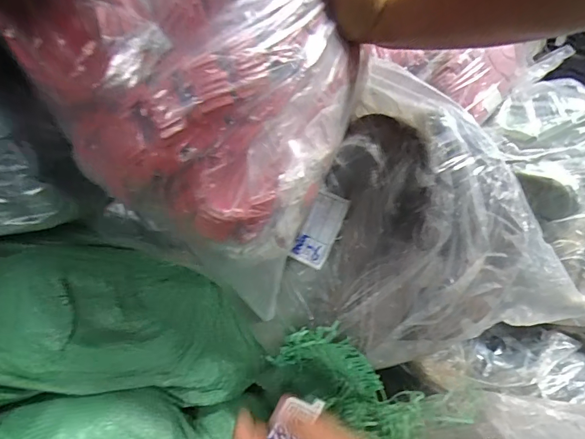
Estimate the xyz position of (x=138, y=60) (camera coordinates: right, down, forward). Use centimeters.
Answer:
(-10.4, -10.7, 26.3)

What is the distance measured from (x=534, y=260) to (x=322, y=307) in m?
0.220

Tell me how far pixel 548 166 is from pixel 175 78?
450 millimetres

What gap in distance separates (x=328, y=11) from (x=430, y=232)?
0.724 ft

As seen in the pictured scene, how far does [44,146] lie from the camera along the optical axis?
311mm

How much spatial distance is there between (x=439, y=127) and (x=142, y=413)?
15.90 inches

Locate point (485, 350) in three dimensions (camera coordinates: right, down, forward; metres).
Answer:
(0.248, 0.169, 0.512)

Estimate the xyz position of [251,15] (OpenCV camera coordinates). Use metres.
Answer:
(-0.030, -0.152, 0.294)

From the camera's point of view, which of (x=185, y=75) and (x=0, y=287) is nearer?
(x=185, y=75)

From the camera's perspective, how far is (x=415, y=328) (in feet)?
1.303

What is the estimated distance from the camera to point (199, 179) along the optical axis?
0.295 meters

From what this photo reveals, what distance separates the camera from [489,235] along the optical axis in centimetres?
39.9

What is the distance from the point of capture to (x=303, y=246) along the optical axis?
38.1cm

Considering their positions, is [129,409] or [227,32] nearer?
[227,32]

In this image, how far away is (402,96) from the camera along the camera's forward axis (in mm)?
447

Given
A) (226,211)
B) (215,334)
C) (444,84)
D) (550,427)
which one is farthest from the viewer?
(444,84)

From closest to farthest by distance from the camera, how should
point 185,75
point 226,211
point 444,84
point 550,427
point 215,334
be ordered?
point 185,75, point 226,211, point 550,427, point 215,334, point 444,84

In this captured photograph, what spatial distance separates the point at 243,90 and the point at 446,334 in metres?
0.309

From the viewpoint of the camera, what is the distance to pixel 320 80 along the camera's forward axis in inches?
13.41

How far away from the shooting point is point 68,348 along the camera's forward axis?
1.141 ft

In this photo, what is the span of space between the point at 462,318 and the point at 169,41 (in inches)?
14.20

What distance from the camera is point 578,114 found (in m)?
0.530

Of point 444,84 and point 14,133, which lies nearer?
point 14,133
